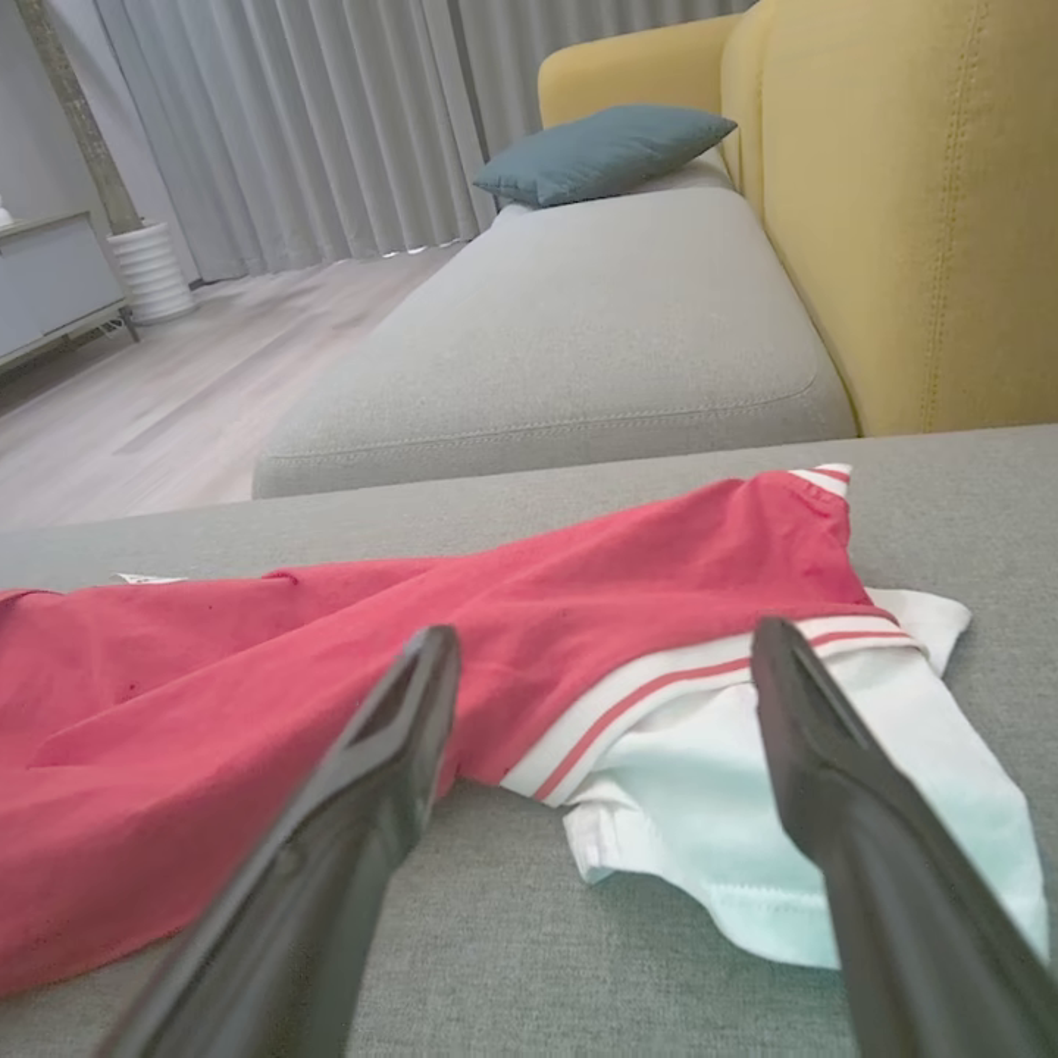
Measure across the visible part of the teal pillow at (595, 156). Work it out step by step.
Physical span: about 54.3 cm
Endpoints: (490, 193), (717, 115)
Apparent span = sqrt((717 - 490)^2 + (193 - 115)^2) = 240 px
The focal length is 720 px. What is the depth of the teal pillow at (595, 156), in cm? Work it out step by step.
Depth = focal length * physical span / apparent span = 720 * 54.3 / 240 = 162.9 cm
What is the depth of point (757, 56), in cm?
136.5
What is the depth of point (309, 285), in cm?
323.6
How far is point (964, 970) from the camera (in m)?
0.061
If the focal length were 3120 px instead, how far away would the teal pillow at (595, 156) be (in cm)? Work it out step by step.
Depth = focal length * physical span / apparent span = 3120 * 54.3 / 240 = 705.9 cm
